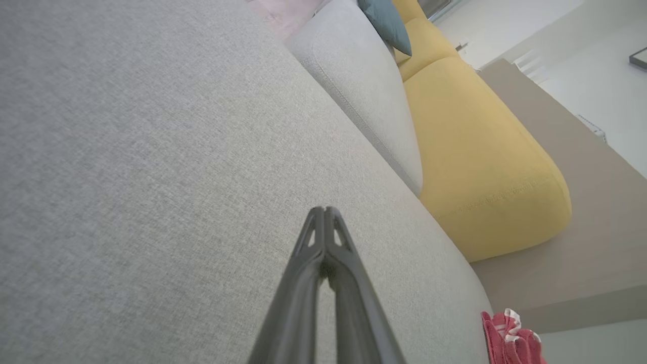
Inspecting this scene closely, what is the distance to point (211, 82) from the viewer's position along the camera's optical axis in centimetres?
21.2

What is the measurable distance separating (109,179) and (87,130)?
0.100ft

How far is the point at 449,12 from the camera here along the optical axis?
8.705 ft

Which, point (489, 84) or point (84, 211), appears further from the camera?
point (489, 84)

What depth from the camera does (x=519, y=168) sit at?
0.669 m

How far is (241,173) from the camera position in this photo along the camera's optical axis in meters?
0.194

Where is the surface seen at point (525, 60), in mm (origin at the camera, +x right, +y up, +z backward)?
(1307, 854, -1532)

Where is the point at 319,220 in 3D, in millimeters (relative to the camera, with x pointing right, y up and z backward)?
(-1, -10, -94)

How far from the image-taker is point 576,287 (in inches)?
25.80

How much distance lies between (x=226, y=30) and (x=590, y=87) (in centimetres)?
193.4

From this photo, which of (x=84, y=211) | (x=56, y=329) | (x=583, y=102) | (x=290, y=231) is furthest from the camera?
(x=583, y=102)

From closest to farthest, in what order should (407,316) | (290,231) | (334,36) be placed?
(290,231), (407,316), (334,36)

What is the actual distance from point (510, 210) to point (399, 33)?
134.7 centimetres

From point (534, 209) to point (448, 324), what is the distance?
52.2 cm

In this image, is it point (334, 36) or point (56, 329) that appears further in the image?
point (334, 36)

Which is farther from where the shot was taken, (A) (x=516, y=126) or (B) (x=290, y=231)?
(A) (x=516, y=126)

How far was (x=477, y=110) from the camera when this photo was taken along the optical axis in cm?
92.4

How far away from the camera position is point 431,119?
107.7cm

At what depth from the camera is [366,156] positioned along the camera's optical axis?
400 mm

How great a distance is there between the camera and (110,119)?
14.2 cm

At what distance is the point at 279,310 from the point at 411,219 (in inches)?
15.59

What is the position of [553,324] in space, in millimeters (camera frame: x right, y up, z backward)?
(711, -409, -725)

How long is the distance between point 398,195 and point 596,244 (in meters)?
0.731
